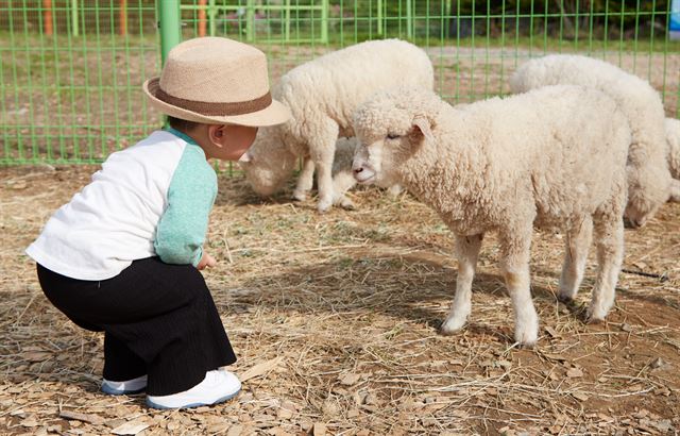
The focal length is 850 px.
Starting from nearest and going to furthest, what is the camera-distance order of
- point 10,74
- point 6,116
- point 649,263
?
1. point 649,263
2. point 6,116
3. point 10,74

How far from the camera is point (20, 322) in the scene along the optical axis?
439cm

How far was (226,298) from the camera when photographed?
4.79 m

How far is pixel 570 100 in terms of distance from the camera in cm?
409

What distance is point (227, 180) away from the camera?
802 cm

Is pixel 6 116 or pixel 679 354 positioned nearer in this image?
pixel 679 354

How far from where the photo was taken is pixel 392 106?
3691 mm

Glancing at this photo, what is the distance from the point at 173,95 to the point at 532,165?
5.50ft

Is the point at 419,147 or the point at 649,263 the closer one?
the point at 419,147

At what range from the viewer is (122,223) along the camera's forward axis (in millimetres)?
3119

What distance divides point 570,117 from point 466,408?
1.47 meters

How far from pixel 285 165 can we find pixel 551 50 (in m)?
8.36

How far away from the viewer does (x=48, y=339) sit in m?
4.17

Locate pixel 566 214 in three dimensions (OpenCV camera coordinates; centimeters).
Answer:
(107, -2, 403)

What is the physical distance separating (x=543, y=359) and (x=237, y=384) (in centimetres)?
143

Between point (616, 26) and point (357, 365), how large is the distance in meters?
19.7

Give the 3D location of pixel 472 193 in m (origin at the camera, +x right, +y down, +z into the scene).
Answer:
(0.59, -0.11, 3.82)

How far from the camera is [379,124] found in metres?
3.67

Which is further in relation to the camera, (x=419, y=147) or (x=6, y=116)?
(x=6, y=116)

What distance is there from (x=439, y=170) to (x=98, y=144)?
608cm

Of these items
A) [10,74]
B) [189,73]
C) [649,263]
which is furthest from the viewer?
[10,74]

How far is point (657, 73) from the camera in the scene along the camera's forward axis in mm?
13555

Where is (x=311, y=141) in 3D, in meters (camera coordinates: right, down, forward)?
(-0.23, -0.62, 7.00)
